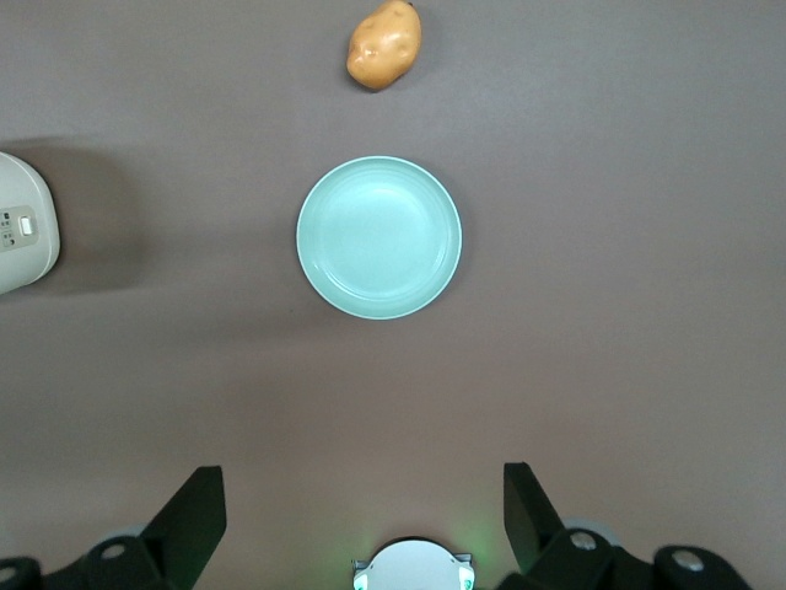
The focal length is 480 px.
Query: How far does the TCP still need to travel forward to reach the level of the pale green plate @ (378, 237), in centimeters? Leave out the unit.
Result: 43.8
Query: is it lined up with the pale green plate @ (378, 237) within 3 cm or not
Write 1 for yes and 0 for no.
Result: 0
